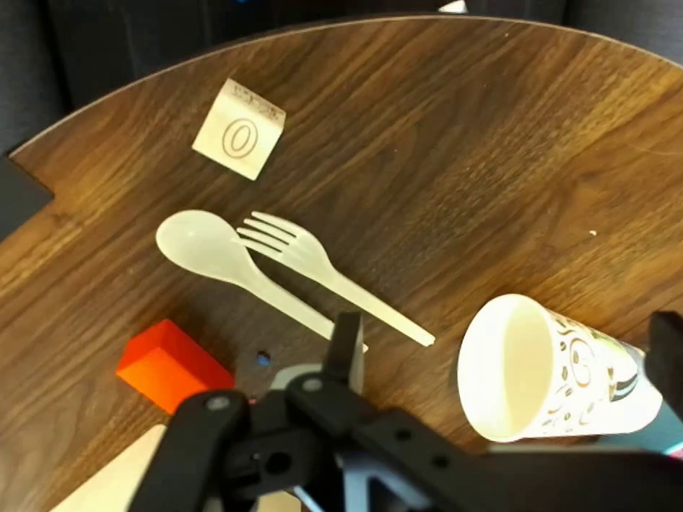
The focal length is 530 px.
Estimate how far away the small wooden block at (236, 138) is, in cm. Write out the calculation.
Physical size ~ 3.7 cm
Edge pixels: (222, 165), (259, 95)
Size in the image = sqrt((259 - 222)**2 + (165 - 95)**2) = 79 px
Depth = focal length * physical size / size in the image = 530 * 3.7 / 79 = 24.8 cm
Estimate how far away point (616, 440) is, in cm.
37.5
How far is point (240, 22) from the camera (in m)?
1.234
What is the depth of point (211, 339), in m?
0.325
